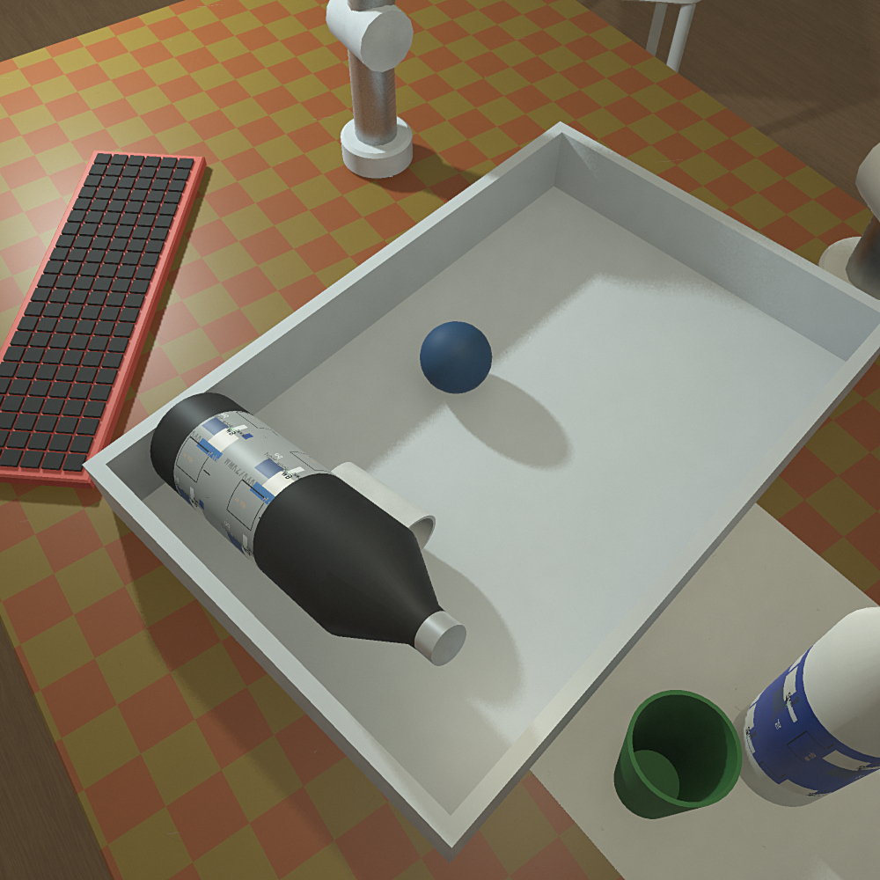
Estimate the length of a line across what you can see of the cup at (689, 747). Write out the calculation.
Real span ≈ 8.3 cm
Edge pixels: (615, 766), (737, 735)
Span in the image = √((737 − 615)² + (766 − 735)²) = 126 px
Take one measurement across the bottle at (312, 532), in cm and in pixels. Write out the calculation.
Real span ≈ 8.3 cm
Edge pixels: (271, 578), (352, 488)
Span in the image = √((352 − 271)² + (578 − 488)²) = 121 px
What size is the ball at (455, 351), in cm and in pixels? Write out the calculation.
Real span ≈ 6.5 cm
Edge pixels: (455, 321), (455, 393)
Span in the image = 393 − 321 = 72 px
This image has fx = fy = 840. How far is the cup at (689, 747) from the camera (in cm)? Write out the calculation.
Depth = focal length × real span ÷ span in the image = 840 × 8.3 ÷ 126 = 55.3 cm
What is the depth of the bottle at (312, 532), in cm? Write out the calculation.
Depth = focal length × real span ÷ span in the image = 840 × 8.3 ÷ 121 = 57.6 cm
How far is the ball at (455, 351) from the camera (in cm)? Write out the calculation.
Depth = focal length × real span ÷ span in the image = 840 × 6.5 ÷ 72 = 75.8 cm
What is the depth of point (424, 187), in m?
0.961
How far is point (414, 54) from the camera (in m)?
1.103
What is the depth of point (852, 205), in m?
0.950
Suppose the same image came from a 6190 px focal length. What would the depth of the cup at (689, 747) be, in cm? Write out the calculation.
Depth = focal length × real span ÷ span in the image = 6190 × 8.3 ÷ 126 = 407.8 cm
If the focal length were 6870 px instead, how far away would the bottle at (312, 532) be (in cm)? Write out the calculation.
Depth = focal length × real span ÷ span in the image = 6870 × 8.3 ÷ 121 = 471.2 cm
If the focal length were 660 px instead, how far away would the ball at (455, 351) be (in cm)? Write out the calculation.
Depth = focal length × real span ÷ span in the image = 660 × 6.5 ÷ 72 = 59.6 cm
